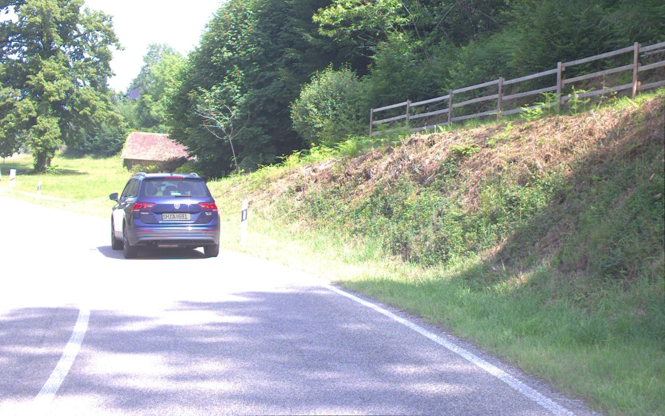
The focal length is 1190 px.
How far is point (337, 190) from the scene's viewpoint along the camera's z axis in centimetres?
3203

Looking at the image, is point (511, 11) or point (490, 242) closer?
point (490, 242)

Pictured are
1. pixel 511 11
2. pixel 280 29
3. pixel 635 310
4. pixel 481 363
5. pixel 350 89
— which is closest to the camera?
pixel 481 363

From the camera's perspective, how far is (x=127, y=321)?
42.2ft

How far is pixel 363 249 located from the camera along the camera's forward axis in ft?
82.2

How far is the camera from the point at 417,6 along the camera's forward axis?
46.4 m

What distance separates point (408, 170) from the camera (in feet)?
89.8

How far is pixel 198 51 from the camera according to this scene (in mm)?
57166

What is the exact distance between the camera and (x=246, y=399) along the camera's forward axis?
8256 millimetres

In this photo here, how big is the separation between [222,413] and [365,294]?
26.9 ft

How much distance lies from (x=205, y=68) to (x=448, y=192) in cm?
3334

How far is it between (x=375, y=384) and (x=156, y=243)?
43.0ft

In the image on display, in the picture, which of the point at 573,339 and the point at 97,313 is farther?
the point at 97,313

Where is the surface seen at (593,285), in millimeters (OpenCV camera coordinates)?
(3186, 978, 14366)

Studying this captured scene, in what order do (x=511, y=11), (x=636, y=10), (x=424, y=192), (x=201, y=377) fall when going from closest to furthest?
(x=201, y=377), (x=424, y=192), (x=636, y=10), (x=511, y=11)

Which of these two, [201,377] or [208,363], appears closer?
[201,377]

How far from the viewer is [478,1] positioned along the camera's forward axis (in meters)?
44.3

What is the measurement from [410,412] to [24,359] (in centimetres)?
393

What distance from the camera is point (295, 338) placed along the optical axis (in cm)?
1165

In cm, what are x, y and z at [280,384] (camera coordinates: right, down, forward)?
(-37, 134, 885)

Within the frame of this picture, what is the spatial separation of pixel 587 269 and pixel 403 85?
2577 cm

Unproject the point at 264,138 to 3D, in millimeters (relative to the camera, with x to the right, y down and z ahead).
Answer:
(-2952, -2913, 53387)

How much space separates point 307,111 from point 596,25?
636 inches
